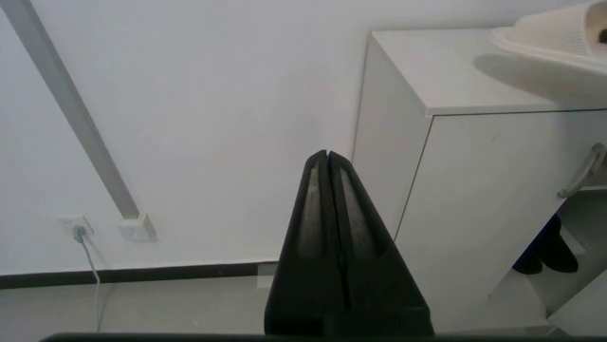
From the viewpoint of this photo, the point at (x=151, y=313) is 78.4 cm away.
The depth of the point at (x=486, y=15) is 45.3 cm.
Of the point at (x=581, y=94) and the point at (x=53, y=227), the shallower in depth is the point at (x=581, y=94).
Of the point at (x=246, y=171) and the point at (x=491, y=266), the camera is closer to the point at (x=491, y=266).
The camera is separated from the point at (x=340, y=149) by 59.2 cm.
